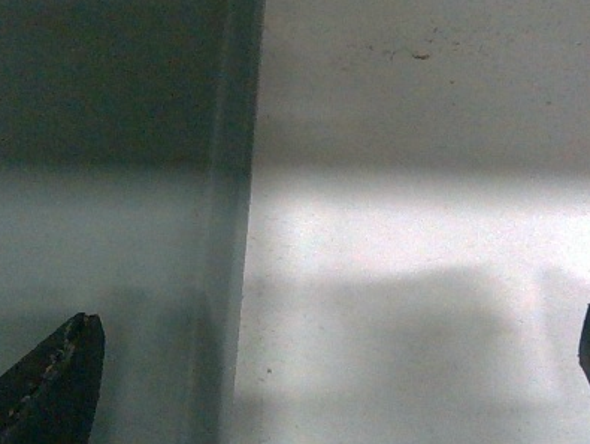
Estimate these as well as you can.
Query: Find the depth of pixel (513, 71). Use millimeters. Format: JSON
Result: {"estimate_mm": 154}
Query: From the camera, how far is pixel (380, 91) (millimeters)? Format: JSON
Result: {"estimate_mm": 149}
Query: Can you tell how far pixel (312, 368) is from the camera (millimeters)? Format: JSON
Result: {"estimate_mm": 122}
Query: Check whether the distance from the camera to pixel (145, 293) is below 90 millimetres. Format: JSON
Result: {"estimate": false}
Query: Which would the camera see as farther away: pixel (197, 352) or pixel (402, 65)? Format: JSON
Result: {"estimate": "pixel (402, 65)"}
